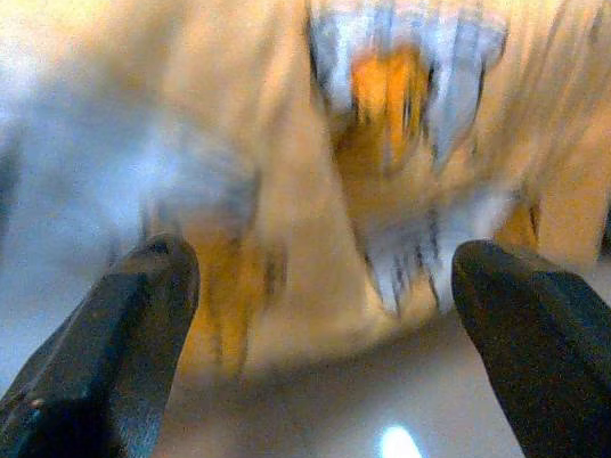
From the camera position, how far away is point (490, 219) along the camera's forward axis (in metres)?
0.63

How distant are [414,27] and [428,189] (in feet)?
0.56

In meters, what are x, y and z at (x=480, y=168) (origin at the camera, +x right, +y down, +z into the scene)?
(0.208, -0.073, 0.554)

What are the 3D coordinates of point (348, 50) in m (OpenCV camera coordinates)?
(0.037, -0.157, 0.400)

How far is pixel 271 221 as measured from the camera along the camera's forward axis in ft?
1.28

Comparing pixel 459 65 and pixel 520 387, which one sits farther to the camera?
pixel 459 65

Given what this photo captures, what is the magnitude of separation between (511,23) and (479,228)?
0.26 metres

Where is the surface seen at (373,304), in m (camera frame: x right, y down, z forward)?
(0.073, 0.083, 0.511)

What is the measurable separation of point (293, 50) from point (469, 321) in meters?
0.31

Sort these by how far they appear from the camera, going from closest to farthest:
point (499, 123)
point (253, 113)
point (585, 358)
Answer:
point (585, 358) → point (253, 113) → point (499, 123)

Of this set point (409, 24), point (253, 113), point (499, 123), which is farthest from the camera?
point (499, 123)

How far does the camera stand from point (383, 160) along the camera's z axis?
0.45 meters

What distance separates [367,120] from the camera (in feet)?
1.39

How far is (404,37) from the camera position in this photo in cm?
42.6

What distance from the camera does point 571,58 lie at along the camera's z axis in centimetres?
54.1

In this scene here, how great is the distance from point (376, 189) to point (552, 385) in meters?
0.41

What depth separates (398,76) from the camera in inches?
16.72

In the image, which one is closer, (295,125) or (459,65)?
(295,125)

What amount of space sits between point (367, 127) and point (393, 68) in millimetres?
58

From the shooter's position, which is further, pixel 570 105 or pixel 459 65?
pixel 570 105

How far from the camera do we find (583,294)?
0.240ft

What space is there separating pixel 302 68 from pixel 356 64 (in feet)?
0.21

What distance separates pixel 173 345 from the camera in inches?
3.51
